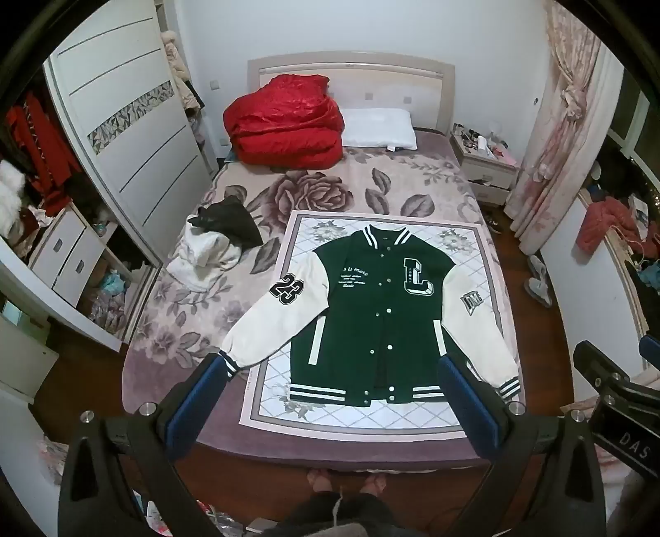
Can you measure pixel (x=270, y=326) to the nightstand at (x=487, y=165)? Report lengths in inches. 70.0
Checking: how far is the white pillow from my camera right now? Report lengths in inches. 55.5
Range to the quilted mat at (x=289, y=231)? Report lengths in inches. 44.5
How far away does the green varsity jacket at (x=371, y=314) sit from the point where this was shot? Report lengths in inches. 35.3
